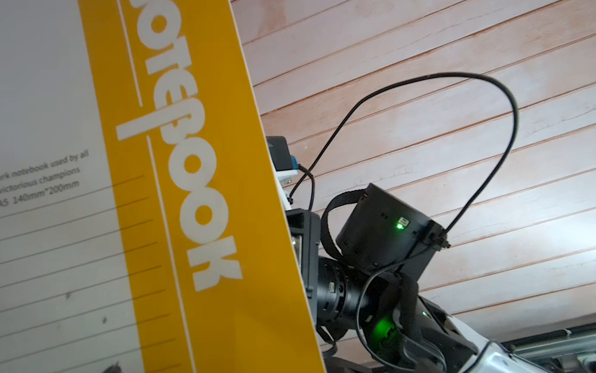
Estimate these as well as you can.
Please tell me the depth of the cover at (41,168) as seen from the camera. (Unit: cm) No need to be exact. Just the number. 10
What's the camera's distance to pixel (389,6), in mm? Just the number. 521
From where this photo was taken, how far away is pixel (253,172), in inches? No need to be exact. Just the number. 4
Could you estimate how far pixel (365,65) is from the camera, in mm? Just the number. 534
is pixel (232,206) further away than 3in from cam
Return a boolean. true
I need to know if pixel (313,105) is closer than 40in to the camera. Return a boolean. true
